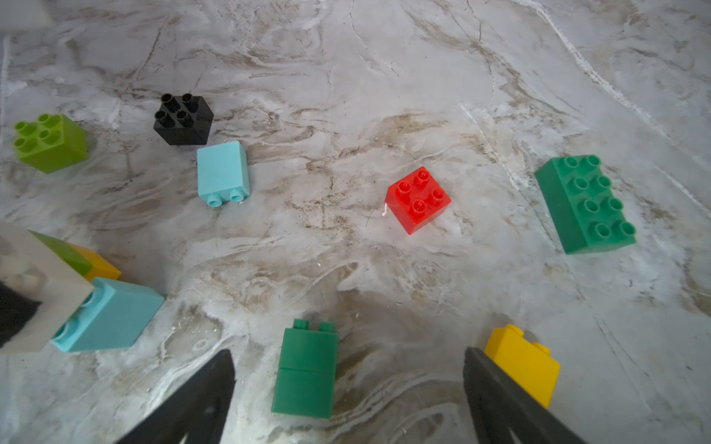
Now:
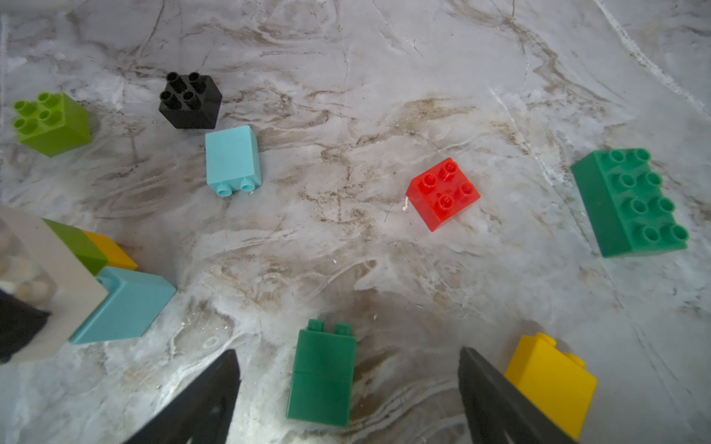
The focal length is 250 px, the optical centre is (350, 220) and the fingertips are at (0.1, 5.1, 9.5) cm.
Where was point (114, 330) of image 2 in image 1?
[105, 339]
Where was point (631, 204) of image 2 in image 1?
[585, 204]
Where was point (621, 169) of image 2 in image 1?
[576, 173]
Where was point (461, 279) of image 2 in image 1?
[437, 278]
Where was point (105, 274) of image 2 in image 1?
[95, 283]
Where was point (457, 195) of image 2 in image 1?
[430, 199]
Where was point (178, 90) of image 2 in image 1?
[172, 109]
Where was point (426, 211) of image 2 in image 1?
[402, 216]
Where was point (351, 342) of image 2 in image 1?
[334, 338]
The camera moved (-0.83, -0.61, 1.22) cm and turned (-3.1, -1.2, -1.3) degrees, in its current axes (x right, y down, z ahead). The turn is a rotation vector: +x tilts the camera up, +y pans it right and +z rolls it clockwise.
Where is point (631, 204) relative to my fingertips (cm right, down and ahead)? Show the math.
In image 1: (585, 204)
Lens distortion: small
Without the rotation = (585, 204) rotated by (3.1, 1.2, 1.3) degrees = (597, 195)
Parallax in x = 597 − 631 = -34 px
Pixels from centre = 597 − 350 = 247 px
Depth = (focal length × move right − pixels from centre × move ahead) / parallax = (250 × (-0.83) − 247 × 1.22) / (-34) = (-207.5 − 301.34) / (-34) = -508.84 / (-34) = 15.0 cm
Right of the camera ≈ 17.0 cm
Down from the camera ≈ -0.9 cm
Offset = (right, down, depth) − fingertips = (17.0, -0.9, 15.0) − (0.1, 5.1, 9.5) = (16.9, -6.0, 5.5) cm
Is that point where the fingertips would close? no
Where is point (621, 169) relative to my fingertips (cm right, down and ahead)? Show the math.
In image 1: (576, 173)
Lens distortion: small
Without the rotation = (576, 173) rotated by (3.1, 1.2, 1.3) degrees = (590, 163)
Parallax in x = 590 − 621 = -31 px
Pixels from centre = 590 − 350 = 240 px
Depth = (focal length × move right − pixels from centre × move ahead) / parallax = (250 × (-0.83) − 240 × 1.22) / (-31) = (-207.5 − 292.8) / (-31) = -500.3 / (-31) = 16.1 cm
Right of the camera ≈ 17.6 cm
Down from the camera ≈ -3.1 cm
Offset = (right, down, depth) − fingertips = (17.6, -3.1, 16.1) − (0.1, 5.1, 9.5) = (17.5, -8.2, 6.6) cm
Is that point where the fingertips would close? no
